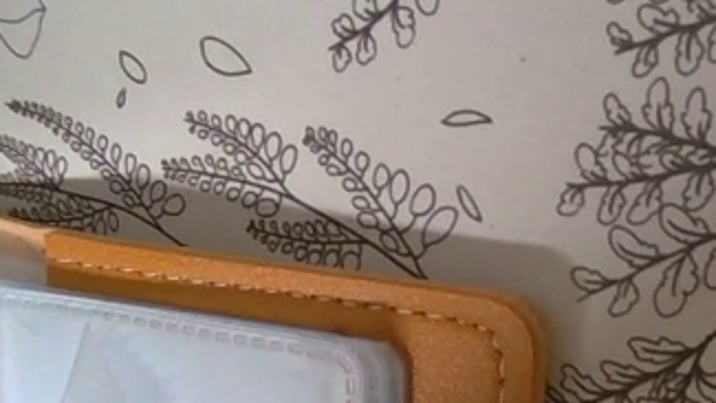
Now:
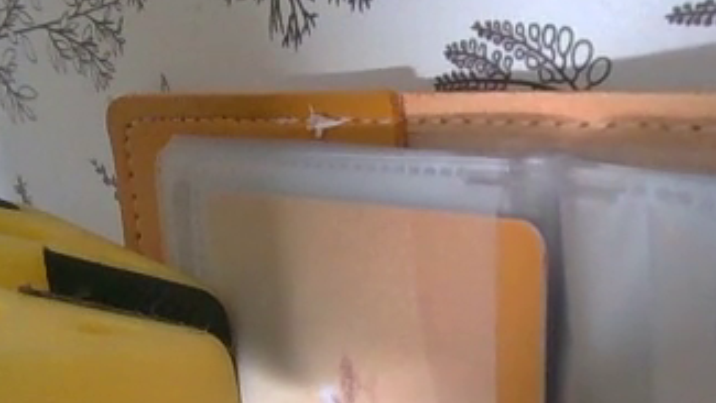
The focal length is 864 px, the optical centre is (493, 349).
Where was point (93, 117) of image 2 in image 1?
out of view
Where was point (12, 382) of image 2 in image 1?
out of view
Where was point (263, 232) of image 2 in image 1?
out of view
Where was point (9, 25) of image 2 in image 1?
out of view
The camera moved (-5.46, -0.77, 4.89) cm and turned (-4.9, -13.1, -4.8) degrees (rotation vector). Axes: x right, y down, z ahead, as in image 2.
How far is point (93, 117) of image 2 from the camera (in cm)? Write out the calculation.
Match in image 1: out of view, so can't triangulate
Estimated depth: about 13.4 cm
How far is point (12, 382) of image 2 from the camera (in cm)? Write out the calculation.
Match in image 1: out of view, so can't triangulate
Estimated depth: about 6.7 cm
